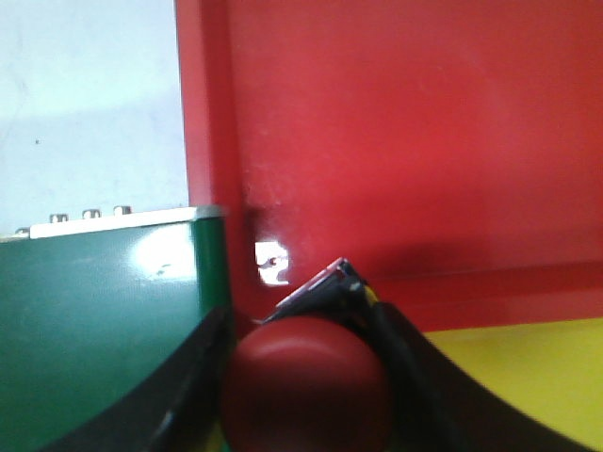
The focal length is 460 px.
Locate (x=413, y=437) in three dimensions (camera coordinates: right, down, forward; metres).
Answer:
(0.020, 0.038, 0.080)

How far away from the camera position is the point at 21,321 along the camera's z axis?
0.196m

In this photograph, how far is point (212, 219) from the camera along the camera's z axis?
7.81 inches

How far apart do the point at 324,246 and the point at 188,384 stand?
182mm

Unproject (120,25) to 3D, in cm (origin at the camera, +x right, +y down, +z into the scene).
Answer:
(-10.7, -11.3, 27.9)

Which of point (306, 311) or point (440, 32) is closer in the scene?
point (306, 311)

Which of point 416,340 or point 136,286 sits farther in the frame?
point 136,286

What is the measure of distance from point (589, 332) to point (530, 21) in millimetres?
175

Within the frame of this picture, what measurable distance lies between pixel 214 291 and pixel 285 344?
11.0 cm

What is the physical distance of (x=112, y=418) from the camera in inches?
2.73

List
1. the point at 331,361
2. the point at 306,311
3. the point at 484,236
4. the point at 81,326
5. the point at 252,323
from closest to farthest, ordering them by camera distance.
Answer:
the point at 331,361, the point at 306,311, the point at 81,326, the point at 252,323, the point at 484,236

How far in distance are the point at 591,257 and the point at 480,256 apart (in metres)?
0.057

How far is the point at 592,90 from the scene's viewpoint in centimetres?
26.1

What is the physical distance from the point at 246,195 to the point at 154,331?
0.312 feet

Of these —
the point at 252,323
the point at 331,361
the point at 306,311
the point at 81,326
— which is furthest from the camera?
the point at 252,323

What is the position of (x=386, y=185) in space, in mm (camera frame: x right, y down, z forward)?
(49, -17, 260)

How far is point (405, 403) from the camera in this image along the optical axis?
0.279 ft

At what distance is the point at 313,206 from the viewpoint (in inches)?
10.28

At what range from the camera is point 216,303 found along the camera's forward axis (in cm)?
19.6

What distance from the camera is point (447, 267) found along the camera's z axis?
0.249m

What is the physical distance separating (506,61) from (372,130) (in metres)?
0.085

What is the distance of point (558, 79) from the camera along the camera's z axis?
0.263 m

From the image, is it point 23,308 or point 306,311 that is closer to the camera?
point 306,311
